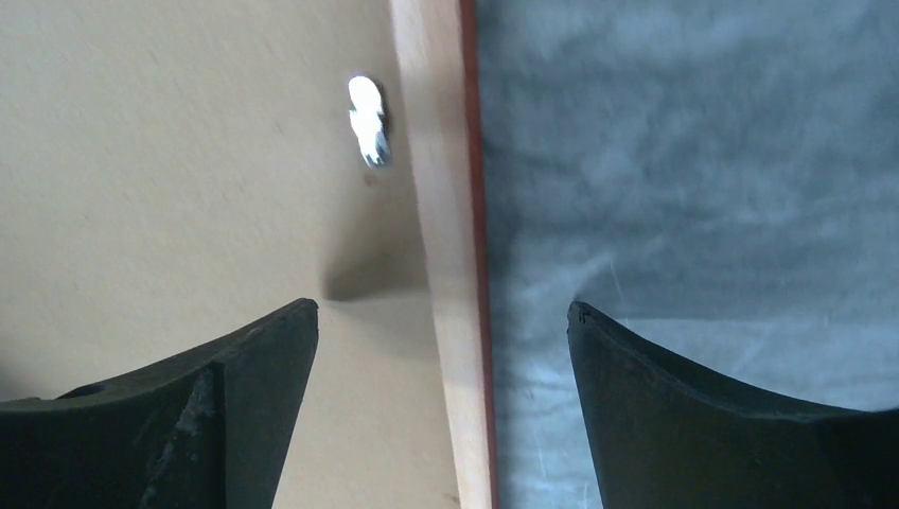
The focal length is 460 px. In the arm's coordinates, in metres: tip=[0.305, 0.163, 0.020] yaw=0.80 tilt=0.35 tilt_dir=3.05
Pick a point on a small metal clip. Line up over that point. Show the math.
Small metal clip: pixel (366, 113)
Going straight down, the gripper lands at: (442, 304)
Gap right in the image ~ -0.020 m
Gap up in the image ~ 0.060 m
Image right, in the arm's axes = (cos(yaw), sin(yaw)) = (cos(0.80), sin(0.80)) = (0.697, 0.717)
Image up, in the arm's axes = (-sin(yaw), cos(yaw)) = (-0.717, 0.697)
Move = gap right * image right + gap up * image up = -0.020 * (0.697, 0.717) + 0.060 * (-0.717, 0.697) = (-0.057, 0.027) m
Target = tip + move = (0.305, 0.163) + (-0.057, 0.027) = (0.248, 0.190) m
Distance to move = sqrt((-0.057)**2 + 0.027**2) = 0.063 m
Lined up before the move (within 0.02 m)? 0.063 >= 0.02, so no
